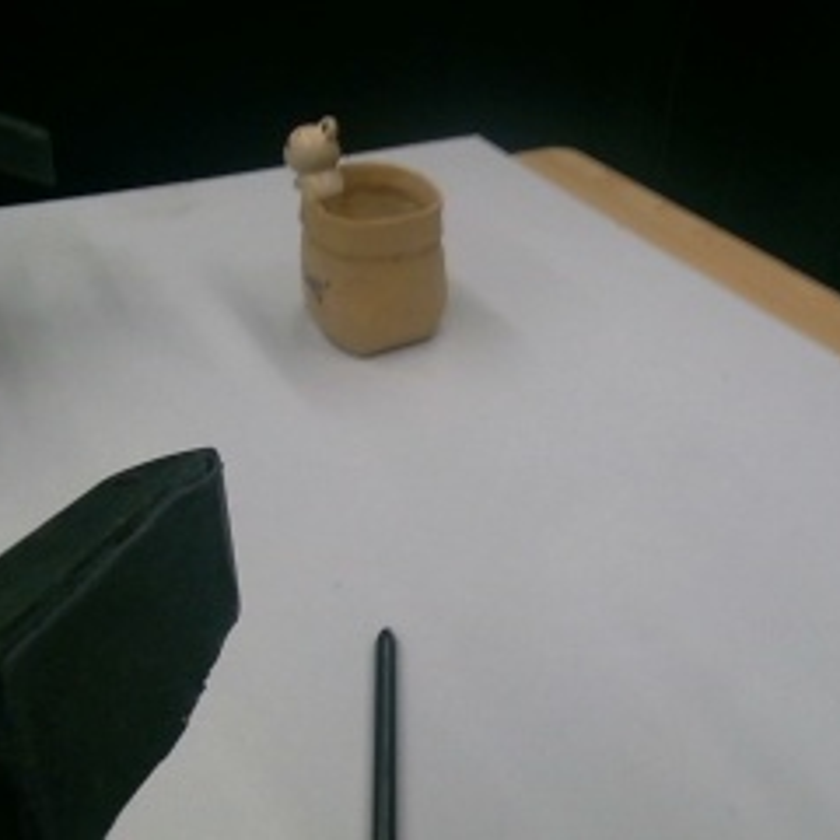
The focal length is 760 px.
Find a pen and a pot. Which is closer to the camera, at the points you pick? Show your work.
Pen: pixel (386, 736), depth ≈ 24.0 cm
Pot: pixel (376, 264), depth ≈ 37.2 cm
Compare the depths: 24.0 < 37.2
Closer: pen
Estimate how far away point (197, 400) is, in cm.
36.4
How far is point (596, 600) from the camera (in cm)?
29.4
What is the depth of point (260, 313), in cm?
42.6
